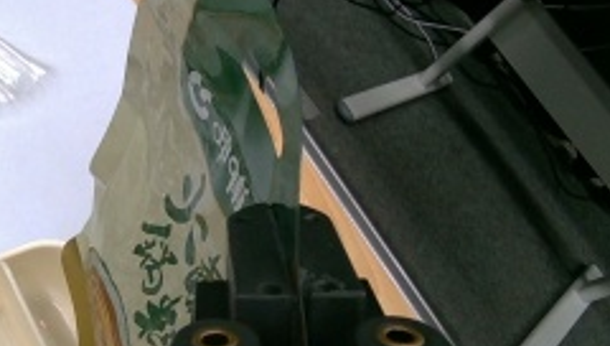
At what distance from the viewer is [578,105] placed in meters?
1.545

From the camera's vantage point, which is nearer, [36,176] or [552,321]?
[36,176]

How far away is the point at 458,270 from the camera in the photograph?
1483mm

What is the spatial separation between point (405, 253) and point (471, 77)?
0.811 meters

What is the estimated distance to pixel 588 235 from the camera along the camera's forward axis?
187.9 cm

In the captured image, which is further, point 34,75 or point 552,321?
point 552,321

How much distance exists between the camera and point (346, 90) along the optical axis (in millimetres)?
1595

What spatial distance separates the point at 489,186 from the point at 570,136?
0.251m

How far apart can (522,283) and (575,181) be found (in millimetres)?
558

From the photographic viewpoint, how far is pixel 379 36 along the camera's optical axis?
1.805m

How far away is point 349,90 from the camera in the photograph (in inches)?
62.97

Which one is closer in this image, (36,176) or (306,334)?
(306,334)

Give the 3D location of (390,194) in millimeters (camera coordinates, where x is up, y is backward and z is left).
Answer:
(-59, -1481, -215)

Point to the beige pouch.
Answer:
(166,222)

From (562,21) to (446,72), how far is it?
32.5cm

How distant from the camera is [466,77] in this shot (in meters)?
1.943

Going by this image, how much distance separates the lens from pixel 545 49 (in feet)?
5.029

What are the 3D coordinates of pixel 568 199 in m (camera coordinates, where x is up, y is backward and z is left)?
(-0.091, -1.916, -0.841)
